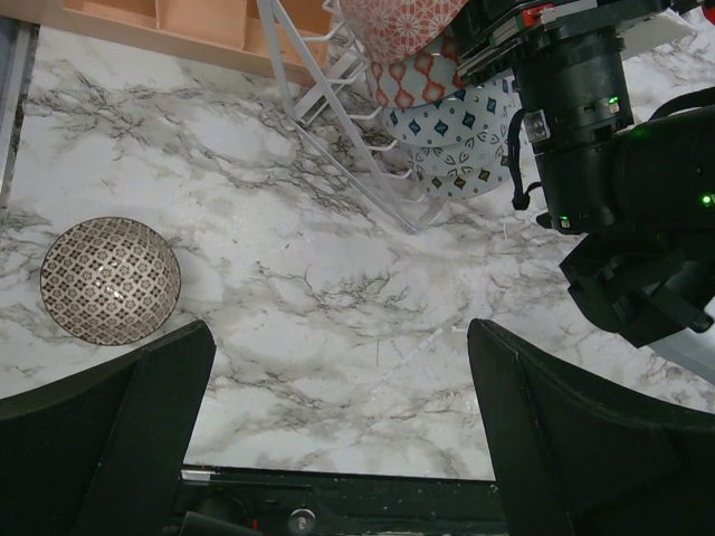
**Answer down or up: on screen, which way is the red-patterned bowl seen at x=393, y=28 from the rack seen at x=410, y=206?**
Up.

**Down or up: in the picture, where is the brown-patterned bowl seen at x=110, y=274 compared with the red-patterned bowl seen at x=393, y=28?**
Down.

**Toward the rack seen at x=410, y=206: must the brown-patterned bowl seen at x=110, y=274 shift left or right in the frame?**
Right.

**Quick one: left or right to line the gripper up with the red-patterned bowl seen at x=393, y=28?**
Right.

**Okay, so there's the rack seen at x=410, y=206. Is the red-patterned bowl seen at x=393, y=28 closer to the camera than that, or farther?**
Closer.

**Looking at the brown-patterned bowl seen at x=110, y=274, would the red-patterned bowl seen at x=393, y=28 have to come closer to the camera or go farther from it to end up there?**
Farther.

